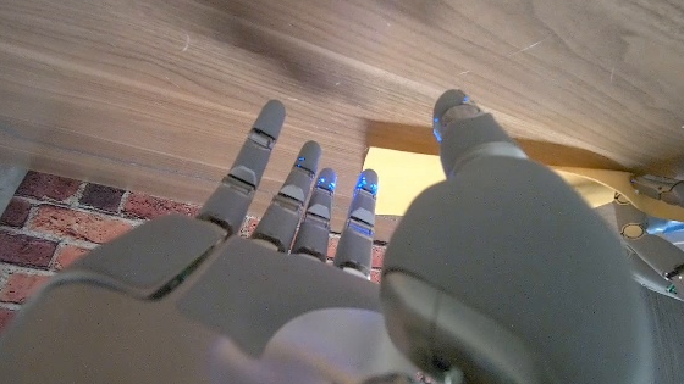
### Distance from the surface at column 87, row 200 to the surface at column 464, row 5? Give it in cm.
84.3

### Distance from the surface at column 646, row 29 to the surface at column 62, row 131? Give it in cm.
58.4

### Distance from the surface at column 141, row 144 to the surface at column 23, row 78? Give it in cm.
12.8

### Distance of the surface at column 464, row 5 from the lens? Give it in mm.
142

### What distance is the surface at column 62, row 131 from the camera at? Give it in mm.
362

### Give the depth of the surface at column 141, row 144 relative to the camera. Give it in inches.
14.6

